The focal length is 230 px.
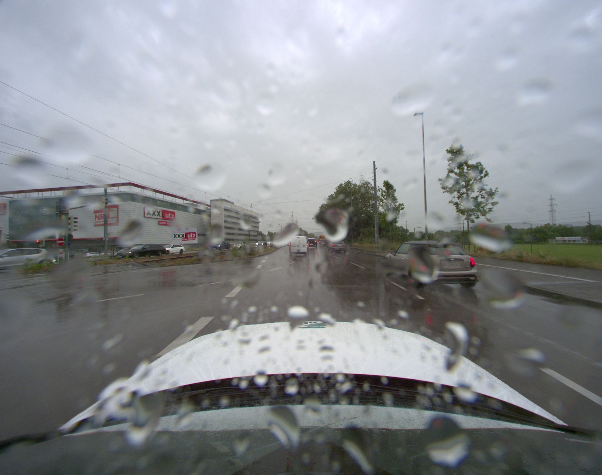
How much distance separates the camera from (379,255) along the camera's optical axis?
18980 millimetres

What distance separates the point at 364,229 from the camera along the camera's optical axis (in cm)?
4368

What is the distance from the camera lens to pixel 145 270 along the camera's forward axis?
12.1 meters

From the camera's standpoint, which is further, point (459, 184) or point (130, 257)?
point (130, 257)

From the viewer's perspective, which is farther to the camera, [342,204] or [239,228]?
[342,204]

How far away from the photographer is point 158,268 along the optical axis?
13410 mm

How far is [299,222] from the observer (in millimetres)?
18706

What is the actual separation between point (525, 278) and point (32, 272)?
75.1 feet

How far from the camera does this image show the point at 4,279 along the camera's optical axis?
1398cm

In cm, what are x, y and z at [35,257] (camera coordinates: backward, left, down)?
(-1543, 1845, 142)

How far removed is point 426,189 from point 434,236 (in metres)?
5.04

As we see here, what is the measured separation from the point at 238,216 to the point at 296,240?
503 centimetres

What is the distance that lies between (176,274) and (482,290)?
52.5 ft

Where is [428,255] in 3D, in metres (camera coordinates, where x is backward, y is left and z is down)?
(-6.25, -3.43, 0.53)

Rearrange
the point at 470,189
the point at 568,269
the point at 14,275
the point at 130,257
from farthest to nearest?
the point at 130,257
the point at 470,189
the point at 14,275
the point at 568,269

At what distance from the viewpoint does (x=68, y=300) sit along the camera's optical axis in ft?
49.1

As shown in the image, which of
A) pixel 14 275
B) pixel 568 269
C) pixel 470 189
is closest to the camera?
pixel 568 269

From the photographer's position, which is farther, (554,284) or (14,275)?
(14,275)

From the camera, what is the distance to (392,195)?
28.2m

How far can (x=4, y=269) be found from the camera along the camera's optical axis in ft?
45.8

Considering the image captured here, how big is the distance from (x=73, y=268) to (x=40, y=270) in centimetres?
141

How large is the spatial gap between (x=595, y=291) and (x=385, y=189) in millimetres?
24562

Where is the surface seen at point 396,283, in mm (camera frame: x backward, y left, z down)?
(-7451, -3018, 1546)
